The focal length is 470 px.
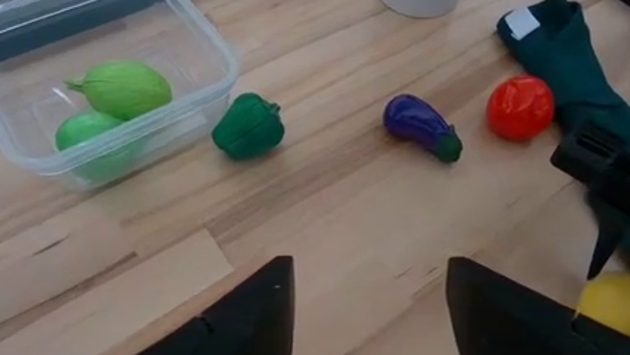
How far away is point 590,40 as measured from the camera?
462 millimetres

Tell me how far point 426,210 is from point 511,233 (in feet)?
0.229

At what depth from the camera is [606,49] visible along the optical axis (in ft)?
1.634

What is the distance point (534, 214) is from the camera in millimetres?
377

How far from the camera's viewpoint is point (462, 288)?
3.69 inches

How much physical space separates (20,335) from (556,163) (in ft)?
1.223

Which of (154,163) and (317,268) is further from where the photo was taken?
(154,163)

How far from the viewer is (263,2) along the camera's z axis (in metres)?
0.503

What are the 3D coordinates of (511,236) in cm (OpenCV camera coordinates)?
(15.8, 4.7, 36.4)

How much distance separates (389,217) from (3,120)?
28.6cm

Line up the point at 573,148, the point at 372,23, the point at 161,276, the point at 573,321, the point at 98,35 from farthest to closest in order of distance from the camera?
the point at 372,23
the point at 98,35
the point at 161,276
the point at 573,148
the point at 573,321

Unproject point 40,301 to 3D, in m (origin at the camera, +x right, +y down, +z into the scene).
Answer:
(-0.187, 0.085, 0.317)

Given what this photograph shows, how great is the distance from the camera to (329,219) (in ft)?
1.195

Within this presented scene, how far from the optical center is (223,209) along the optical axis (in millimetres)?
364

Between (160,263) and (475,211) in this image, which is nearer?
(160,263)

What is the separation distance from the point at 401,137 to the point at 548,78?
167 mm

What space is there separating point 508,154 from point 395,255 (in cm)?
14.9

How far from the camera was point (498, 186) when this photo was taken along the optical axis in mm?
390

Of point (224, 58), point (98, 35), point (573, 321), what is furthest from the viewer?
point (98, 35)

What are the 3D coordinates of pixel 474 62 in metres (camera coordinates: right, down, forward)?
(0.162, -0.116, 0.473)

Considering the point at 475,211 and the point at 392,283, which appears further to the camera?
the point at 475,211

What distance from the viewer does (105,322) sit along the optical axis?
312mm

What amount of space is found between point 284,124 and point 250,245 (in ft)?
0.390
